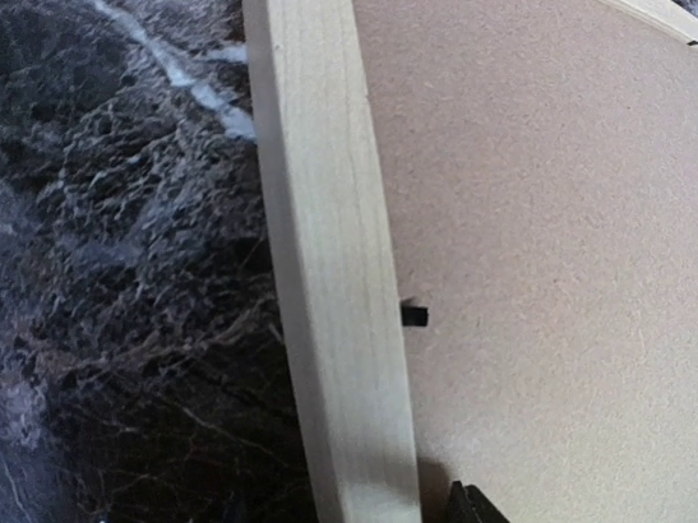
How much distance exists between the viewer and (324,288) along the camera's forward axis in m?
0.083

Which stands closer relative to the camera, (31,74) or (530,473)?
(31,74)

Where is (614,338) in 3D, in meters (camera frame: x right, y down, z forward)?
(0.092, 0.026, 0.131)

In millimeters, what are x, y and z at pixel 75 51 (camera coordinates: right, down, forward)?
(-64, -51, 82)

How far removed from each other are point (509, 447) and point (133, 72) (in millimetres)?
140

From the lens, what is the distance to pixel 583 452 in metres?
0.124

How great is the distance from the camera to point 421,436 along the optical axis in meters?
0.104

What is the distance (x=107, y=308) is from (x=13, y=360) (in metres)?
0.027

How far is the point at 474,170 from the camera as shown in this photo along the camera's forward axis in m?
0.113

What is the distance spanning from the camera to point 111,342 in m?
0.085

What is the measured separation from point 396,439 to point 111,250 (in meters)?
0.074

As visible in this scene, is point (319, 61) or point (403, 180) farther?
point (403, 180)

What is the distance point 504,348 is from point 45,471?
122 mm

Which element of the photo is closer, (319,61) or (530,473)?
(319,61)

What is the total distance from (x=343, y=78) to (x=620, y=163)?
0.112 metres

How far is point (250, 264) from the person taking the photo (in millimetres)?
98

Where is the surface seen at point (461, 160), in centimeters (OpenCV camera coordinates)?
(3.0, -2.7, 11.2)

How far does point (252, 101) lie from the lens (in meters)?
0.090

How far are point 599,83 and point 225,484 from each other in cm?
17.7

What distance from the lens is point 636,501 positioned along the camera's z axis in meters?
0.138

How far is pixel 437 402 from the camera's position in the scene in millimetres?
105
